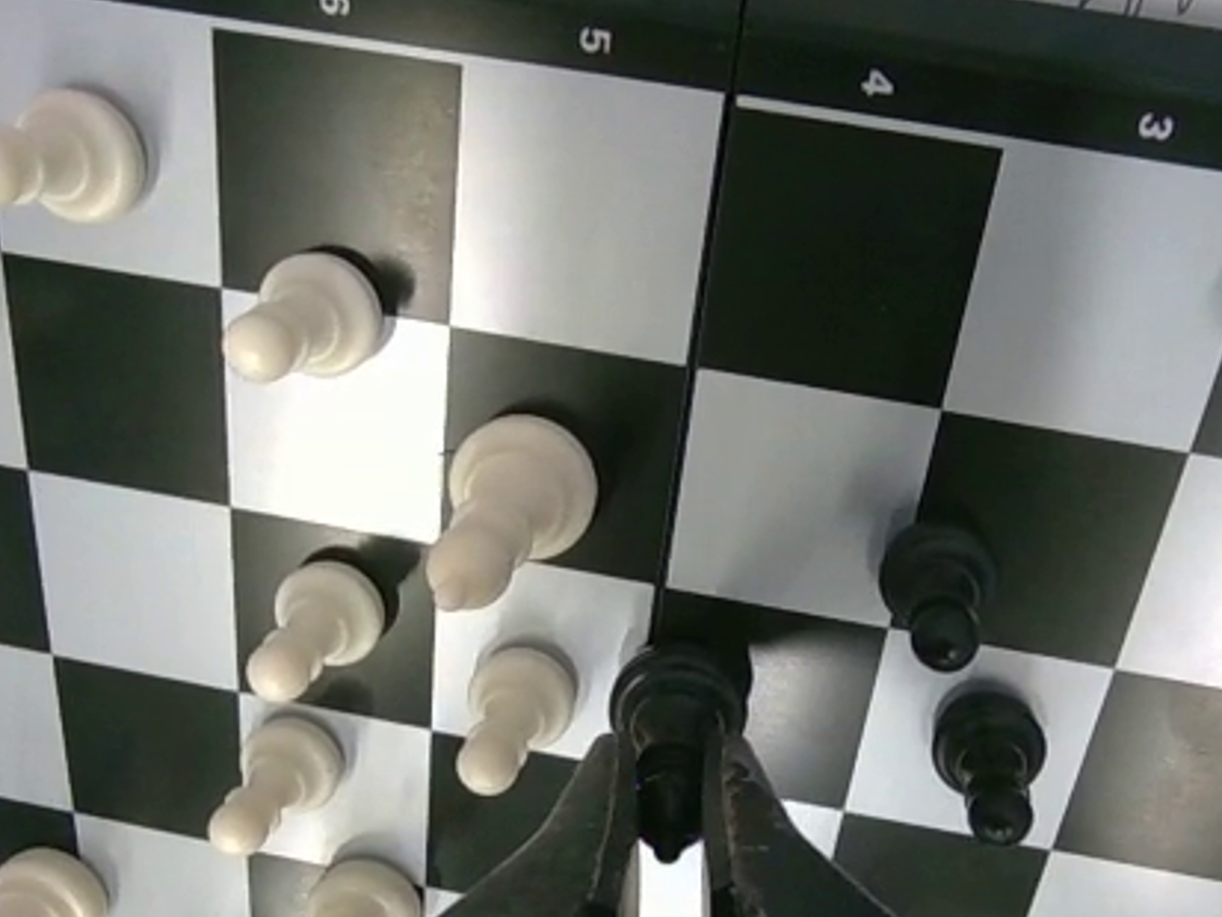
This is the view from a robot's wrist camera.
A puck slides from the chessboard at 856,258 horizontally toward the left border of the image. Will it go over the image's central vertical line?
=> Yes.
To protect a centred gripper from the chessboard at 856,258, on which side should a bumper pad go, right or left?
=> Right.
